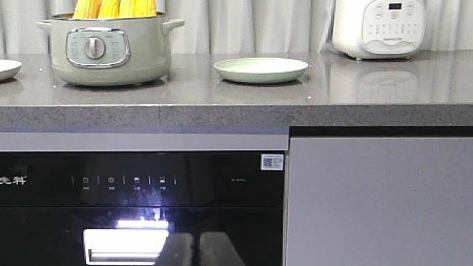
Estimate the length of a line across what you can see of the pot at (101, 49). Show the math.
Real span ≈ 23.4 cm
Edge pixels: (51, 50), (170, 49)
Span in the image = √((170 - 51)² + (50 - 49)²) = 119 px
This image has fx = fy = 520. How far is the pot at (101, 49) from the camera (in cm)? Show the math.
Distance = focal length · real span / span in the image = 520 · 23.4 / 119 = 102.3 cm
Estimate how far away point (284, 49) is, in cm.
149.1
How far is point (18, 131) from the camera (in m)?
0.935
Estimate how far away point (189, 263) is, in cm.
10.0
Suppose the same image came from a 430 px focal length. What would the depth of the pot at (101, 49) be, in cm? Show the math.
Distance = focal length · real span / span in the image = 430 · 23.4 / 119 = 84.6 cm
